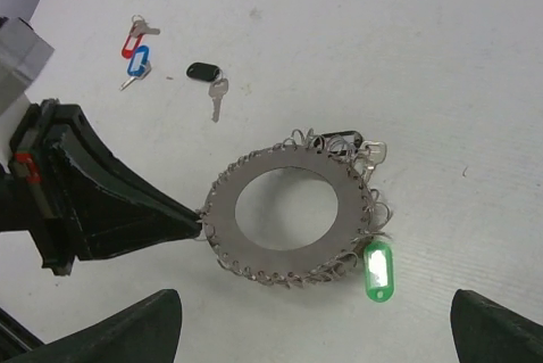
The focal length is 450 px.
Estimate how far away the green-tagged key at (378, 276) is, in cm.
37.0
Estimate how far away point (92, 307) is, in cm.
49.2
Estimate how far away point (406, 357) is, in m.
0.333
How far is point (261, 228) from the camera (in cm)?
42.0
